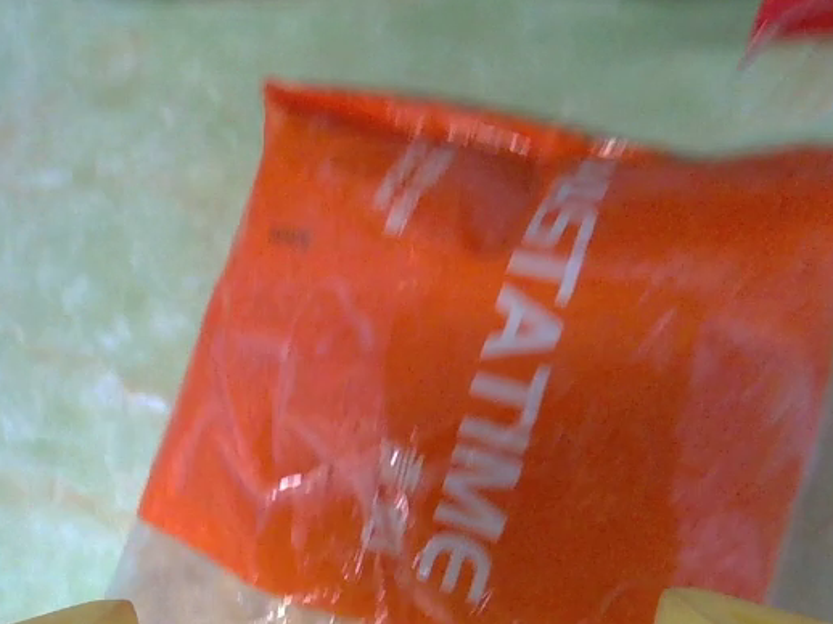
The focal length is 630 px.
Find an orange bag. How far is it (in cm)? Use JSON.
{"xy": [504, 388], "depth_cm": 13.7}
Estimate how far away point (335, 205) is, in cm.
17.0
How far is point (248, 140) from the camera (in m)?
0.247
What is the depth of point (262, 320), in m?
0.171
